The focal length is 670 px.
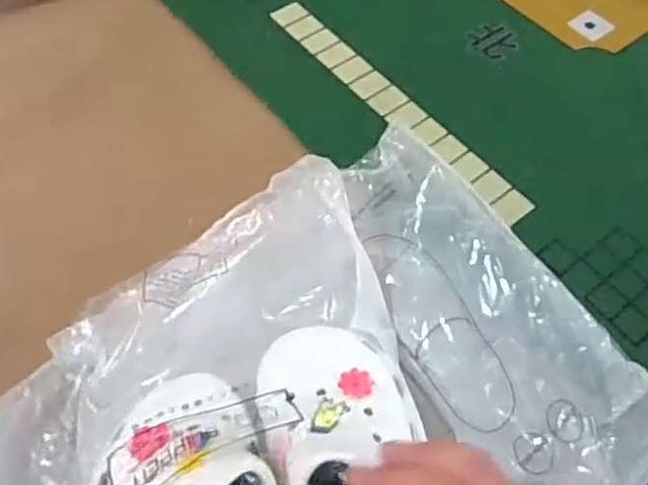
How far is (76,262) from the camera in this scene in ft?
2.274

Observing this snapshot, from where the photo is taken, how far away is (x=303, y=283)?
56.4cm

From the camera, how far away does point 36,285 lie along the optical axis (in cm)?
67.6

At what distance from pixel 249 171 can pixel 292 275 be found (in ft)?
0.650

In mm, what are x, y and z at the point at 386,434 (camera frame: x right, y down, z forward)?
(44, 127, 462)

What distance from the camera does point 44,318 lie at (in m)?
0.659

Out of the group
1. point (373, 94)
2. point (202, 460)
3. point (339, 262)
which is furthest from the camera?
point (373, 94)

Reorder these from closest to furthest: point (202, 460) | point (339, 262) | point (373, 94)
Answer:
point (202, 460) → point (339, 262) → point (373, 94)

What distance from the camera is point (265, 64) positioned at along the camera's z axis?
0.766 meters

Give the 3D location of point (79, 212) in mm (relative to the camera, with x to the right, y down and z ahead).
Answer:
(-239, -34, 720)

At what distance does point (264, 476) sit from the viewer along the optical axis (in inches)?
16.54

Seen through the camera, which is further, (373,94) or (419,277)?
(373,94)

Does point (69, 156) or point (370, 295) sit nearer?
point (370, 295)

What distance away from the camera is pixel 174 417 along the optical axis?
477mm

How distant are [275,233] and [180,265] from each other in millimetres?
80

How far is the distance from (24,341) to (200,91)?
0.306 metres

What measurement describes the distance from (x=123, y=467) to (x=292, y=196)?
0.228m

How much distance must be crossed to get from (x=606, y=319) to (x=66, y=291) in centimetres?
49.2

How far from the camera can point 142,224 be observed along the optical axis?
0.710m

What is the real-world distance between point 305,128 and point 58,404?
0.343 metres

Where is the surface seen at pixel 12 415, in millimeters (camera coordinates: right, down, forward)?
(-232, 128, 576)

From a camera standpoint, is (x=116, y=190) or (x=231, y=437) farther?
(x=116, y=190)

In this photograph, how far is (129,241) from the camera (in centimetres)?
70.6
